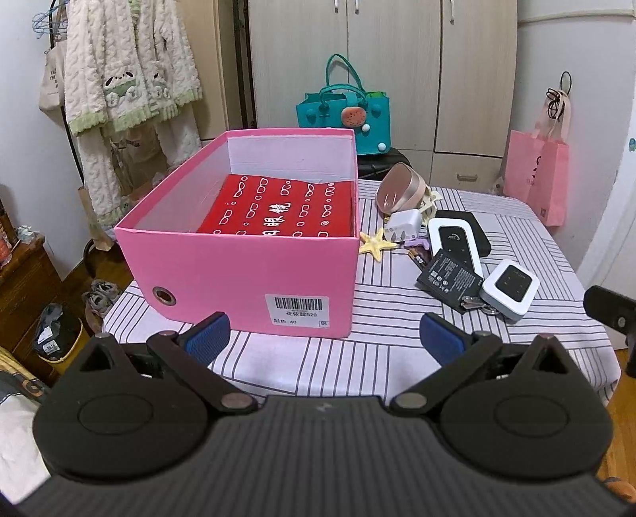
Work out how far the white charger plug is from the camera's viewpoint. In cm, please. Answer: 36.3
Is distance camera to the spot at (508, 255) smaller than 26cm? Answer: no
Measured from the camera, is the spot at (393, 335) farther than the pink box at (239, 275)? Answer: yes
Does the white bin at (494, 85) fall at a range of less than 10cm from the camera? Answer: white bin not found
